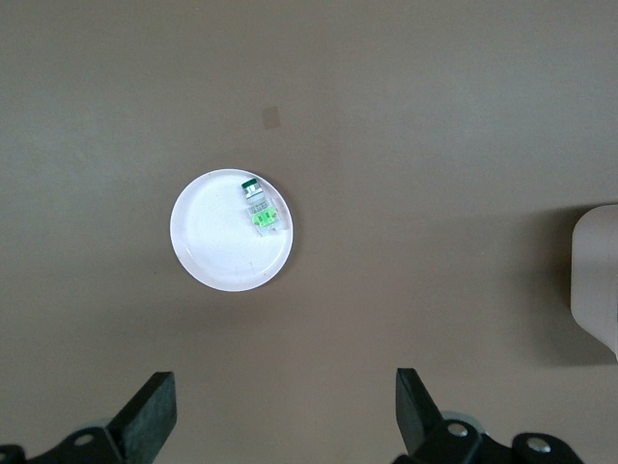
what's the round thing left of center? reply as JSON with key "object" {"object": "white plate"}
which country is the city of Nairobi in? Nairobi is in Kenya.
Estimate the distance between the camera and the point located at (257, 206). 544 millimetres
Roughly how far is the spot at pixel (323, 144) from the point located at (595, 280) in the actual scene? 419 millimetres
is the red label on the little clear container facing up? The label on the little clear container is green, not red, and it's visible from above.
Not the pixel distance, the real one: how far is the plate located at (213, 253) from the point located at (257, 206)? 107 millimetres
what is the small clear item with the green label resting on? It's resting on the round white dish.
